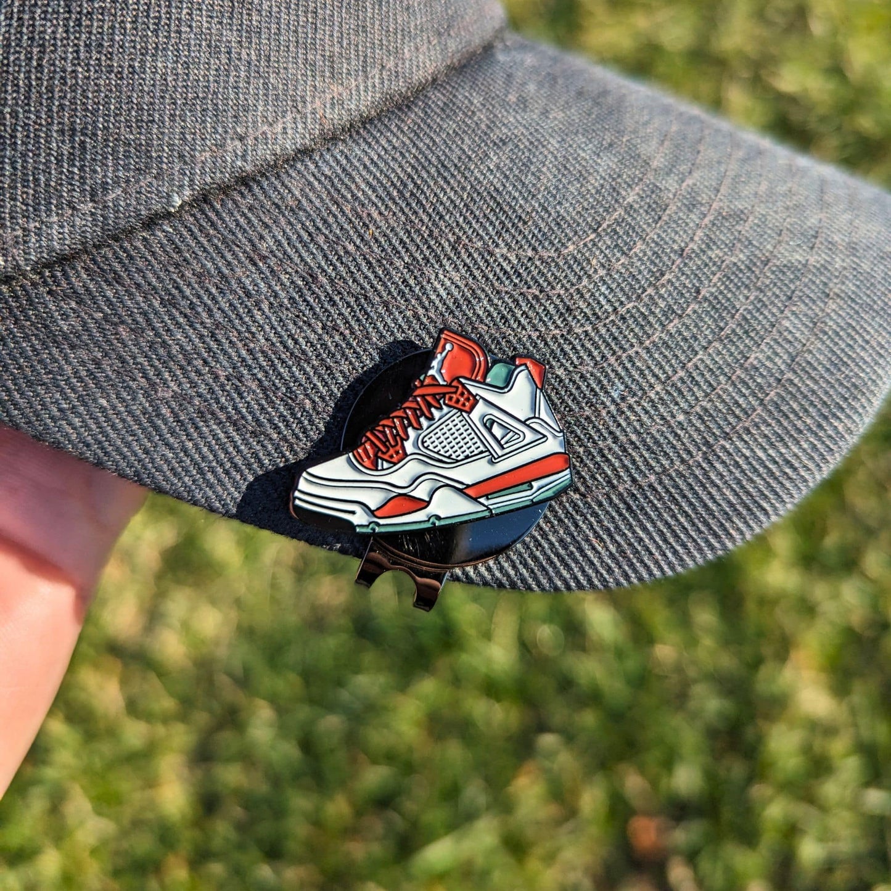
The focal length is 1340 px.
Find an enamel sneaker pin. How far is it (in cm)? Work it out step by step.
Location: (440, 463)
Edges: (349, 530), (542, 388)
Size in pixels = √((542 - 349)² + (530 - 388)²) = 240 px
Real size ≈ 3.0 cm
Distance = focal length · real size / size in pixels = 1340 · 3.0 / 240 = 16.8 cm
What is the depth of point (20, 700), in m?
0.205
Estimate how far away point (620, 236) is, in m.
0.177
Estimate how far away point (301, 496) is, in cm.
16.4
